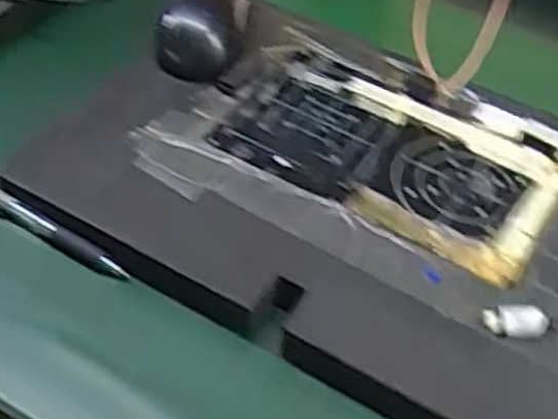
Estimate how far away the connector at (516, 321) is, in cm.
41.7
